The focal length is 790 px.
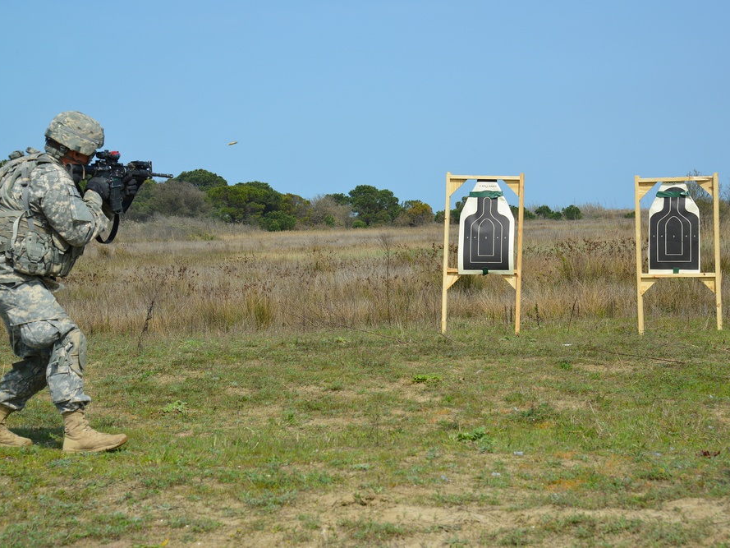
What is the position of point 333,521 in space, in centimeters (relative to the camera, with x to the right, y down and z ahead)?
(-17, 135, 430)

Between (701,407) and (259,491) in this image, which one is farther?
(701,407)

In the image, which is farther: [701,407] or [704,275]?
[704,275]

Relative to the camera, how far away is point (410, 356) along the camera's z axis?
31.0ft

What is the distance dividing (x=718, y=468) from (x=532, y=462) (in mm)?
1180

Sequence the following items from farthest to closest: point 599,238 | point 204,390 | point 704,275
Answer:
point 599,238
point 704,275
point 204,390

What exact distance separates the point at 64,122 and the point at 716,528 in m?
4.83

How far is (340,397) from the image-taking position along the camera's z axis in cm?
764

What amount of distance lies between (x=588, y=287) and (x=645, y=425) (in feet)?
23.2

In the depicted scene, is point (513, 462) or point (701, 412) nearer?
point (513, 462)

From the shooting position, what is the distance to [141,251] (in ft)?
83.8

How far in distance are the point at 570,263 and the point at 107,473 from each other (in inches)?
437

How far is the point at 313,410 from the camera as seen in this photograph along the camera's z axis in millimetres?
7208

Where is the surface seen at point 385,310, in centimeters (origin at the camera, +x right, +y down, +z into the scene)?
(33, 58, 1260)

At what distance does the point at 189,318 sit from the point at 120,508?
822cm

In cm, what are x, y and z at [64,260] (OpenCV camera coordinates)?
(-210, -9, 552)

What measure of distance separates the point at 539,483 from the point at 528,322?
282 inches

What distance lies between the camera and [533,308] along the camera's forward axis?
12500mm

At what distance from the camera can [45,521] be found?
432 cm

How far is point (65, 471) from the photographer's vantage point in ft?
16.9

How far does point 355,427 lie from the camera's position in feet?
21.5

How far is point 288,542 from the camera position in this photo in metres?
4.03

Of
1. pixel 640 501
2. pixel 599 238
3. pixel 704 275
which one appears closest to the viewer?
pixel 640 501
